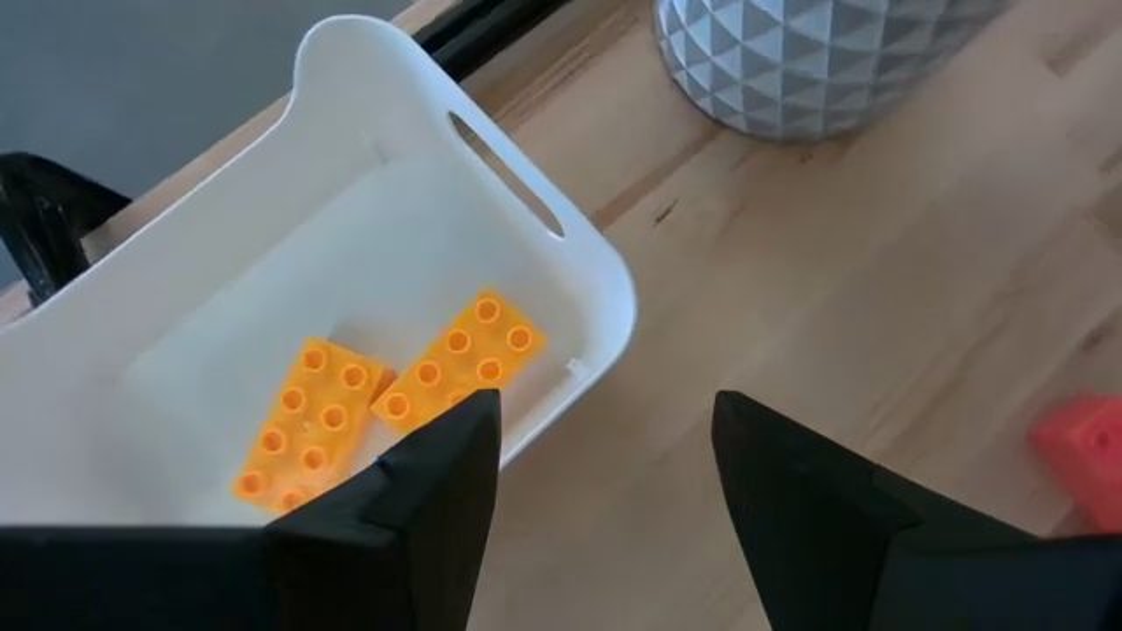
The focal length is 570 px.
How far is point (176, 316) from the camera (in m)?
0.226
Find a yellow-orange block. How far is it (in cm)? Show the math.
Location: (318, 423)
Edges: (275, 511), (352, 352)
Size in the image = sqrt((352 - 275)^2 + (511 - 352)^2) = 177 px
Real size: about 6.2 cm
Distance from the camera = focal length * real size / size in the image = 570 * 6.2 / 177 = 20.0 cm
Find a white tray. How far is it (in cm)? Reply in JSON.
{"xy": [344, 235], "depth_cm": 24.1}
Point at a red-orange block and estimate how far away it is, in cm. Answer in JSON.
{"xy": [1077, 437], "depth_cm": 22.8}
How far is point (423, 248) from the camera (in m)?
0.242
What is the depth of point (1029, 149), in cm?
26.8
